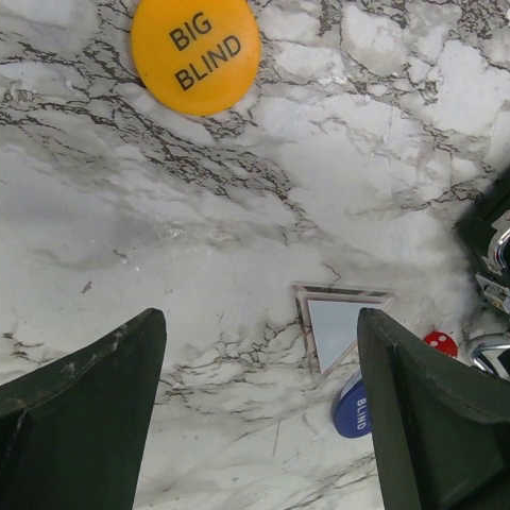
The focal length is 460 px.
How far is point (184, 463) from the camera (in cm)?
26.1
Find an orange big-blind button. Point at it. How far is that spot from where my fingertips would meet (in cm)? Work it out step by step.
Where the fingertips would meet: pixel (263, 318), depth ≈ 14.9 cm
Orange big-blind button: pixel (196, 36), depth ≈ 16.6 cm
Forward = object depth − fingertip depth = 16.6 − 14.9 = 1.7 cm
Right of the fingertips ≈ -2.5 cm
Down from the fingertips ≈ -10.0 cm
Distance = √(forward² + right² + down²) = √(1.7² + (-2.5)² + (-10.0)²) = 10.4 cm
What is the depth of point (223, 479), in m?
0.282
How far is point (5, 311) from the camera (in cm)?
18.1
